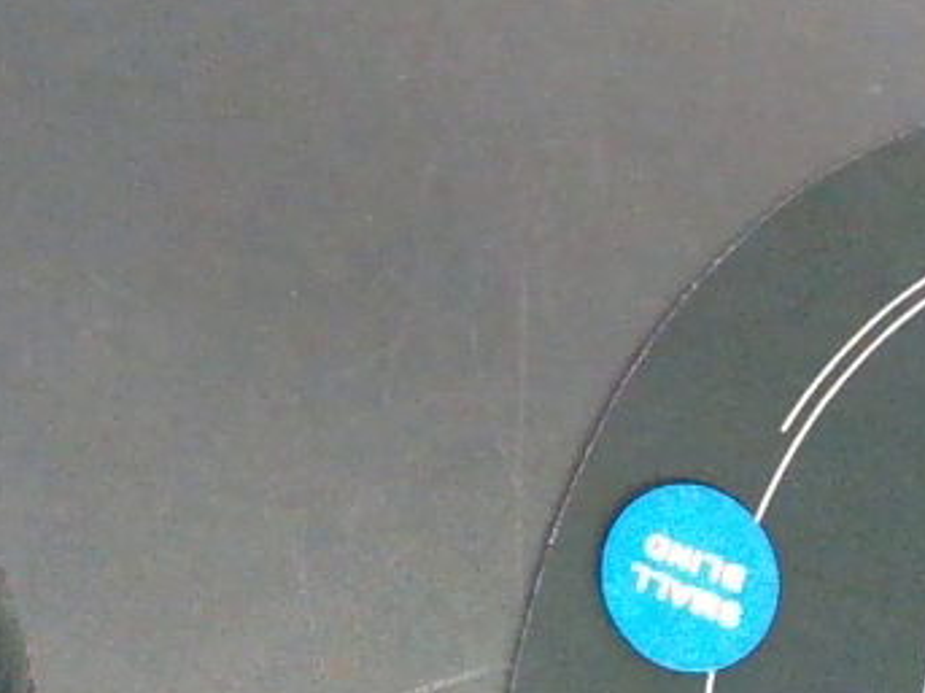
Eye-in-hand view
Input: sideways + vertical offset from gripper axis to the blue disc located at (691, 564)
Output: 5cm to the right, 12cm down.
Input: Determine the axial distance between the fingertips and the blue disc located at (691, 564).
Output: 15cm.
